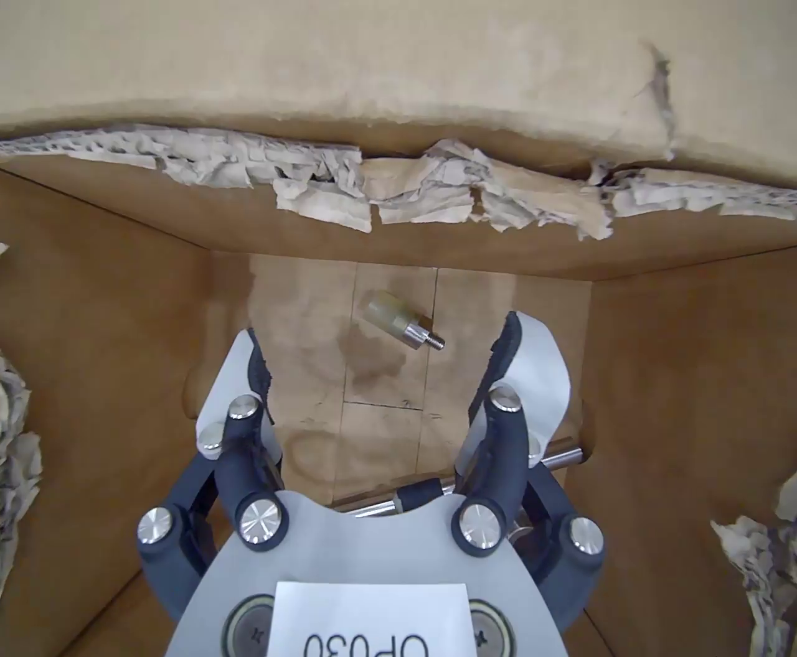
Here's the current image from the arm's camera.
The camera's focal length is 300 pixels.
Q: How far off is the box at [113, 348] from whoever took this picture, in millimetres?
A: I'd estimate 145 mm.
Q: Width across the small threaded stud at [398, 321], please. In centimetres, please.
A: The small threaded stud at [398, 321]: about 2.6 cm.
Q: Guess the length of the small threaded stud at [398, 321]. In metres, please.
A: I'd put the small threaded stud at [398, 321] at 0.070 m.
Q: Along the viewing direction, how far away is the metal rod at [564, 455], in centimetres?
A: I'd say 20.8 cm.
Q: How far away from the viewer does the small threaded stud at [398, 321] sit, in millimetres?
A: Its depth is about 211 mm.
